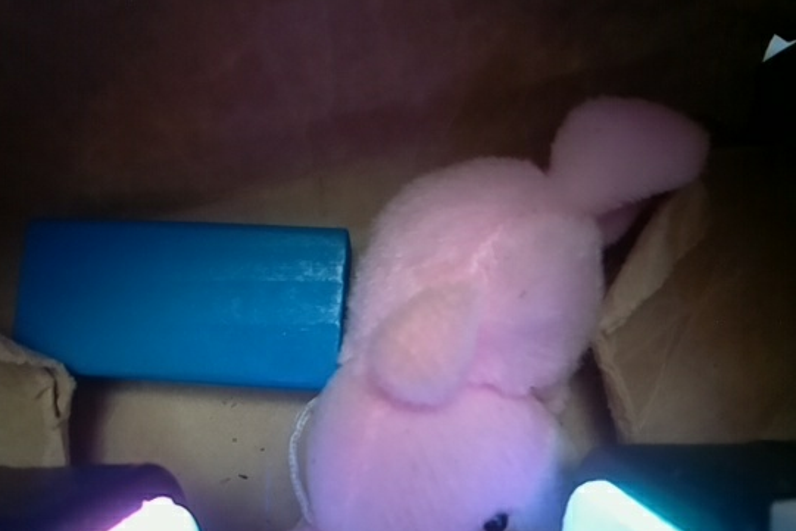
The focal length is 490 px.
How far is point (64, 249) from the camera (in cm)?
8.3
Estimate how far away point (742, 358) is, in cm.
8.0
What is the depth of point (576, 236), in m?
0.060
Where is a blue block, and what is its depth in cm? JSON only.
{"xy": [186, 302], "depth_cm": 8.0}
